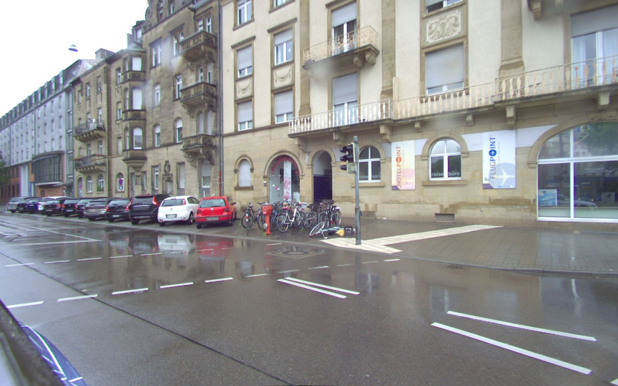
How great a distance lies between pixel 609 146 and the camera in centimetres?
1079

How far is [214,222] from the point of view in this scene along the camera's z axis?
580 inches

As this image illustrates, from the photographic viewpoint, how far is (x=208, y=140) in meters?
23.3

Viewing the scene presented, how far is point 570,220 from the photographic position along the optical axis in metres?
11.4

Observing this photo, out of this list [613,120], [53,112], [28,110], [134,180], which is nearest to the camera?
[613,120]

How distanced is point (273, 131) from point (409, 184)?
362 inches

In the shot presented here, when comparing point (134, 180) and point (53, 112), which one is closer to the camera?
point (134, 180)

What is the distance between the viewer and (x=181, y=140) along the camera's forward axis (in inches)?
1132

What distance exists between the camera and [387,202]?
15.4 meters

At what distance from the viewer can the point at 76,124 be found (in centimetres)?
4123

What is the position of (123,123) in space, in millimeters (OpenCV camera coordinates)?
(-17218, -6311, 30566)

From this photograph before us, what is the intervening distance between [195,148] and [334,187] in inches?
455

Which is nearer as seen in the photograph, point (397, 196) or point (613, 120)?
point (613, 120)

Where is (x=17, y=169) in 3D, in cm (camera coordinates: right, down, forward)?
(-5490, -421, 6139)

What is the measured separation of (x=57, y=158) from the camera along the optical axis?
4466cm

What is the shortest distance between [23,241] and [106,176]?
25.3 metres

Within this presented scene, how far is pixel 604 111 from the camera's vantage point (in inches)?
420

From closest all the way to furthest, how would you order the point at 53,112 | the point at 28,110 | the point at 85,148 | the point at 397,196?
1. the point at 397,196
2. the point at 85,148
3. the point at 53,112
4. the point at 28,110

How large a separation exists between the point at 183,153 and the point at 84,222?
314 inches

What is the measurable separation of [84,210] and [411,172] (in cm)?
2089

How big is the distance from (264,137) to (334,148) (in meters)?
5.37

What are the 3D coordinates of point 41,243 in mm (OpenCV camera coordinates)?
(-9134, 1760, 11152)
